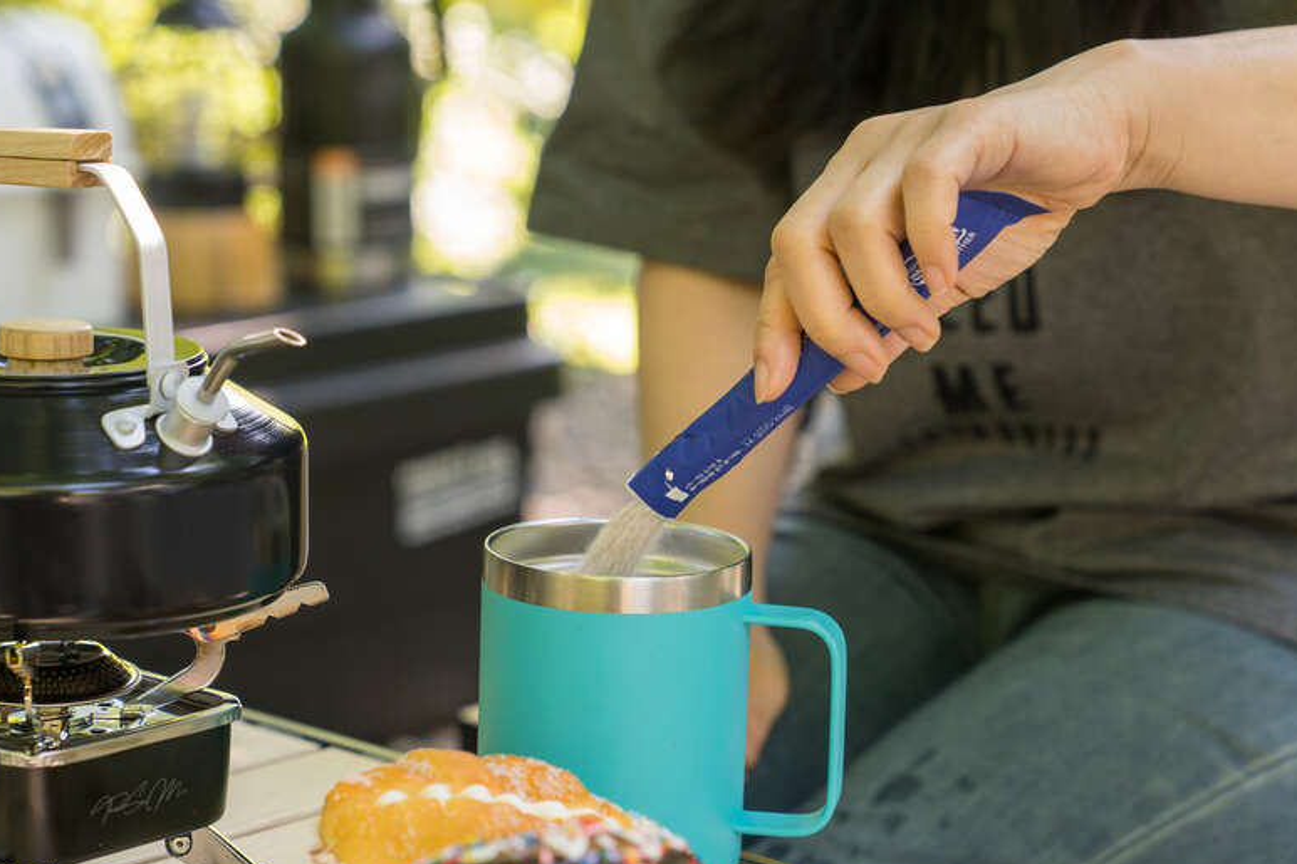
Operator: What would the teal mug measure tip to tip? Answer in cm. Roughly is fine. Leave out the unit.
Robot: 13
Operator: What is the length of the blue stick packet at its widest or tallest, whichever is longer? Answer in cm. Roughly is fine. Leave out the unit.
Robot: 15
